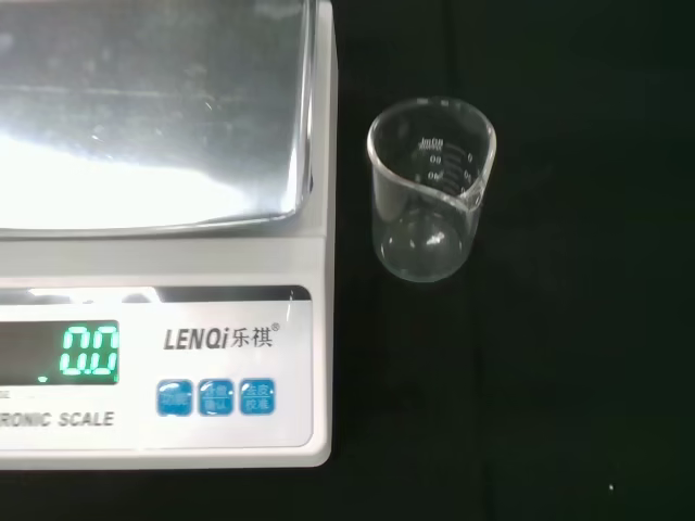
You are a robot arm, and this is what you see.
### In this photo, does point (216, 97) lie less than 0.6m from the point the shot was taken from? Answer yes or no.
yes

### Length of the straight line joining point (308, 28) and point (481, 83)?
Straight line: 0.126m.

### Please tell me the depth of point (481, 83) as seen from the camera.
Looks like 0.393m.

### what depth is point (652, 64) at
Looks like 0.399m.

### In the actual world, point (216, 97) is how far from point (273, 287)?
roughly 0.093m

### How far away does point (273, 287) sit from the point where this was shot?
Roughly 0.262m from the viewpoint.

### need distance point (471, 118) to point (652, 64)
Estimated: 0.183m.

